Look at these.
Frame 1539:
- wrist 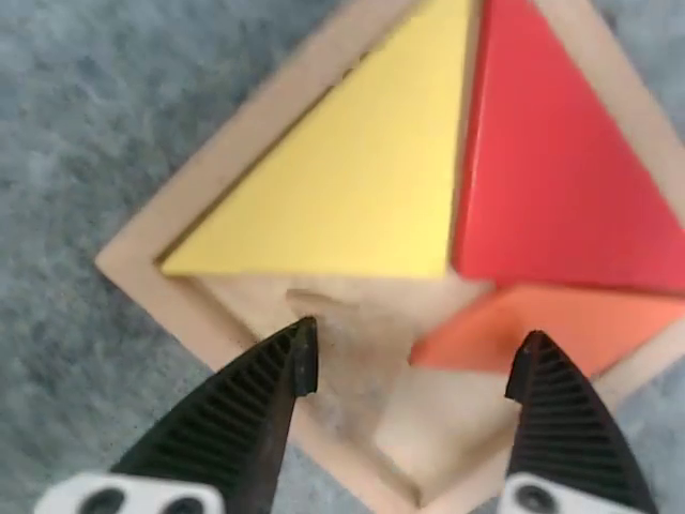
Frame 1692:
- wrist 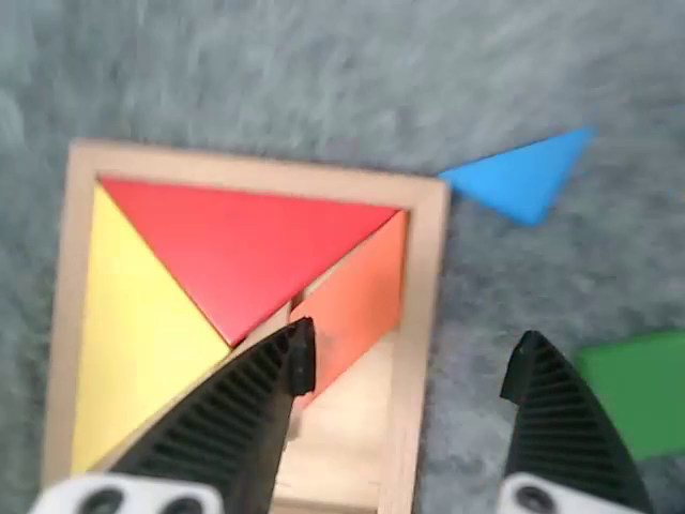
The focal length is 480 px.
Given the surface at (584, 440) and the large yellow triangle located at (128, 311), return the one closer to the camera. The surface at (584, 440) is nearer.
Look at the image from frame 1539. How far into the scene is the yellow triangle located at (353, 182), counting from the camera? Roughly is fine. It's 11 cm away.
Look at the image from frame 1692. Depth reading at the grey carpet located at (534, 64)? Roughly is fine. 16 cm from the camera.
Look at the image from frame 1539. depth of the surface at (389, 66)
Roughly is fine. I'd estimate 10 cm.
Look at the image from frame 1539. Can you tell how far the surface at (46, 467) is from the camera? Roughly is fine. Approximately 14 cm.
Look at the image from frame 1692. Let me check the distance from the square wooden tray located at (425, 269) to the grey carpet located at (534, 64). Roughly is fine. I'd say 7 cm.
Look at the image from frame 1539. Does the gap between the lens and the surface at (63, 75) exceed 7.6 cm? Yes.
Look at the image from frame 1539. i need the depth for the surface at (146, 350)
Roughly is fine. Somewhere near 13 cm.
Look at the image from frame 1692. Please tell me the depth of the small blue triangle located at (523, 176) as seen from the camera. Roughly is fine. Estimated at 15 cm.
